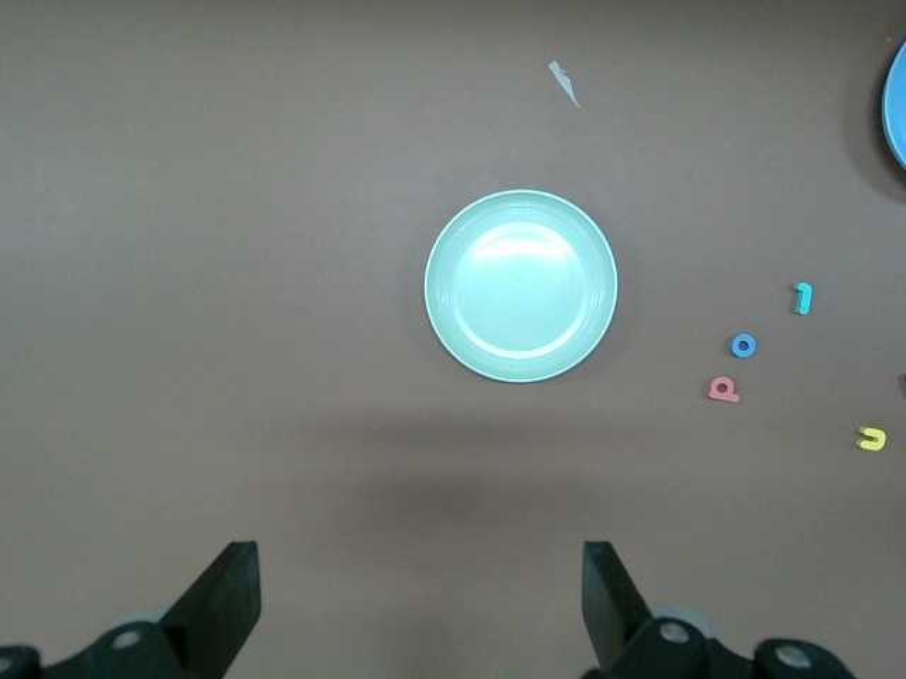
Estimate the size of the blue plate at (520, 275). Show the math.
Physical span ≈ 19.6 cm
Edge pixels: (520, 190), (520, 381)
Span in the image = 381 − 190 = 191 px
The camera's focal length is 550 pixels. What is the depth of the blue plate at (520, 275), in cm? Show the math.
Depth = focal length × physical span ÷ span in the image = 550 × 19.6 ÷ 191 = 56.4 cm
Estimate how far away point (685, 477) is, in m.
0.600
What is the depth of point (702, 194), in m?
0.570
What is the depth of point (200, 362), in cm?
61.1
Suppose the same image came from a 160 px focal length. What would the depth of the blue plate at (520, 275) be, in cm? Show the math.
Depth = focal length × physical span ÷ span in the image = 160 × 19.6 ÷ 191 = 16.4 cm
